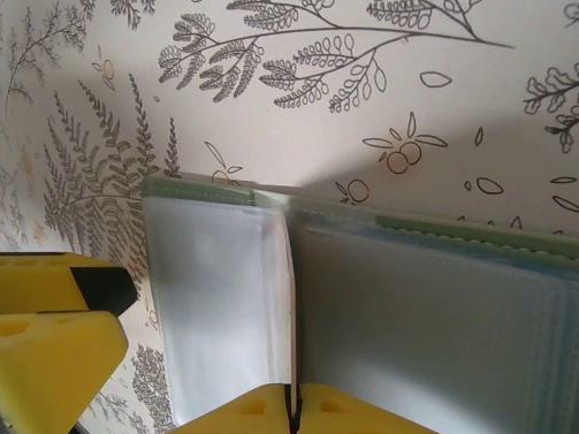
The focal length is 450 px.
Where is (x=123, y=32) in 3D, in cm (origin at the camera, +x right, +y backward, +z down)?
(-5.9, -16.2, -6.6)

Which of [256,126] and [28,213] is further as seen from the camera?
[28,213]

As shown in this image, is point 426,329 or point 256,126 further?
point 256,126

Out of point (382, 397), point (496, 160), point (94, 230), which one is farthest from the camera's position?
point (94, 230)

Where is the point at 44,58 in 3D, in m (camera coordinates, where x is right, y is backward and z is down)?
(-0.116, -0.214, -0.075)

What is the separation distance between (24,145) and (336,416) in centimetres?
25.8

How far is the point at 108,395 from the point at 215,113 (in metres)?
0.21

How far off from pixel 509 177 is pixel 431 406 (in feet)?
0.19

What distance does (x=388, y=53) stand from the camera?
9.6 cm

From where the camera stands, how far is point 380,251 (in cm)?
10.7

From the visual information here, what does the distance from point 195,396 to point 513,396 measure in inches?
4.99

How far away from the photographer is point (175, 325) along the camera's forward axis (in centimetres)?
17.7

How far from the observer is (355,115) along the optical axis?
10.5 centimetres

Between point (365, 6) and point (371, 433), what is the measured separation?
0.08 metres

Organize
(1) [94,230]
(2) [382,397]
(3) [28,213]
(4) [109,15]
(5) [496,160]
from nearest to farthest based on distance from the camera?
(5) [496,160], (2) [382,397], (4) [109,15], (1) [94,230], (3) [28,213]

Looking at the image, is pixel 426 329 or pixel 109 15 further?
pixel 109 15

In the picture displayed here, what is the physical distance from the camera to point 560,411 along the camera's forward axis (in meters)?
0.09

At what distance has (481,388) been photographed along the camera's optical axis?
0.10m

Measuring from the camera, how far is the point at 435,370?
0.10 meters

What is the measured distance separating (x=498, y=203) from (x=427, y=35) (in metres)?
0.04

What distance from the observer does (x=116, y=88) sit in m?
0.17

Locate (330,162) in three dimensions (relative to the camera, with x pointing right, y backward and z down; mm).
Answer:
(10, -112, -13)

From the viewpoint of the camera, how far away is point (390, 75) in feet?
0.32
